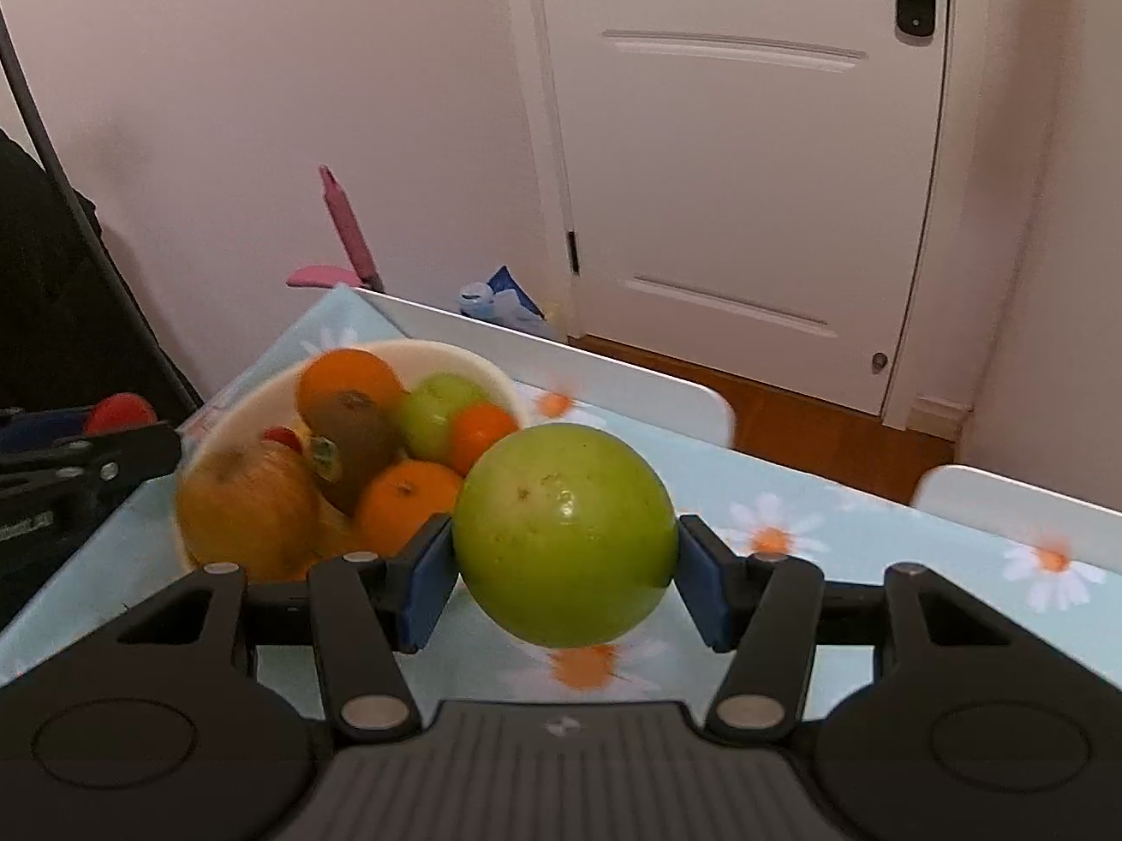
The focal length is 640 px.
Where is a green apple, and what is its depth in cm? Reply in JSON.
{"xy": [563, 523], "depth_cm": 11.4}
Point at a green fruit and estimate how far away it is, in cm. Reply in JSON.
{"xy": [425, 415], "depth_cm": 30.4}
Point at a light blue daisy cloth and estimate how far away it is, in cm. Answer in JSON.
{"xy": [463, 663], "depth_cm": 25.7}
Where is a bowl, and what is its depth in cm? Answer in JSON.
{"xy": [268, 408], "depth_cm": 36.4}
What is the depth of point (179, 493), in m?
0.262
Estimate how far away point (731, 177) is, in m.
1.146
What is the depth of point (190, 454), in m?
0.331
